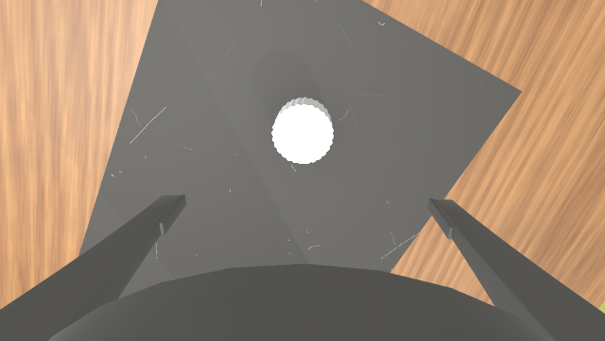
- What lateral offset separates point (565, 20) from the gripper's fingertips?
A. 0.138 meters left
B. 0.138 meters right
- B
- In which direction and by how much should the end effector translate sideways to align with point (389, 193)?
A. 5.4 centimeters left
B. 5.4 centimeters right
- B
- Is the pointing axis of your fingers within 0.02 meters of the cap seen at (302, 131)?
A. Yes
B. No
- A
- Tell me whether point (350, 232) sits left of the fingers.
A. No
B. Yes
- A
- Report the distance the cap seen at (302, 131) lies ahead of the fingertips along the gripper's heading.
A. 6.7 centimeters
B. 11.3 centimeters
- A
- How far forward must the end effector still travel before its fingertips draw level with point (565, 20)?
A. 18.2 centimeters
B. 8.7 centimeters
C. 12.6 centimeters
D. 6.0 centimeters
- B
